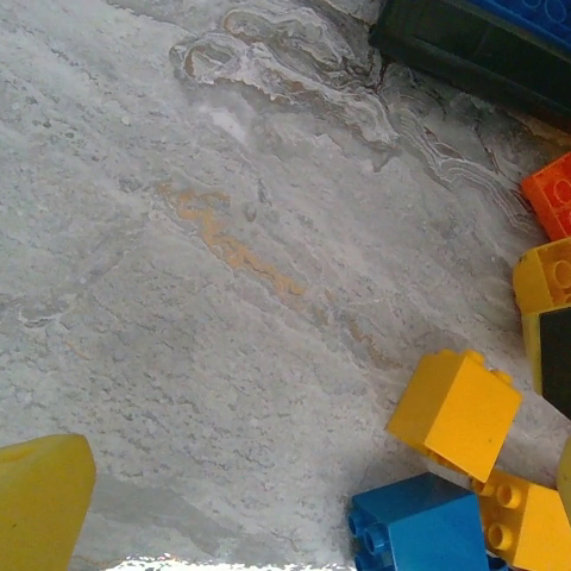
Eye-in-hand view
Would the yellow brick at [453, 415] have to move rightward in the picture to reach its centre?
no
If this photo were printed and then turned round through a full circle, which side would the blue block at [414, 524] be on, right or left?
right
